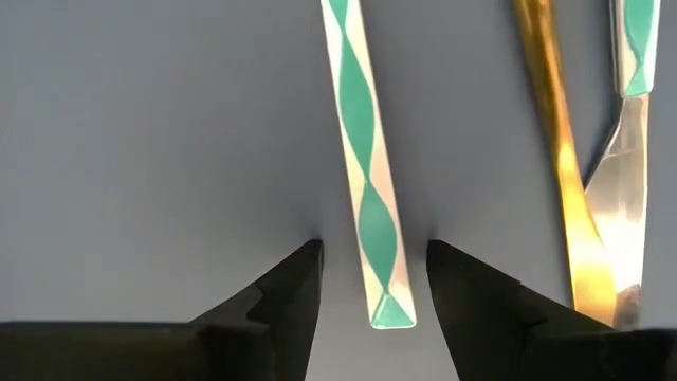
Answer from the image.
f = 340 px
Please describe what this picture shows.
A patterned teal and pale handle lies between two black gripper fingers on a grey surface, with a gold-coloured utensil and a knife to the right.
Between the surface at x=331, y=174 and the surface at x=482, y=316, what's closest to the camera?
surface at x=482, y=316
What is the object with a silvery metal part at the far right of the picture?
It is a knife with a patterned handle.
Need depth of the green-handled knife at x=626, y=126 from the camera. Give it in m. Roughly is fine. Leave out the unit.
0.10
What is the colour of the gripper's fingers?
Black
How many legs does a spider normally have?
Eight legs
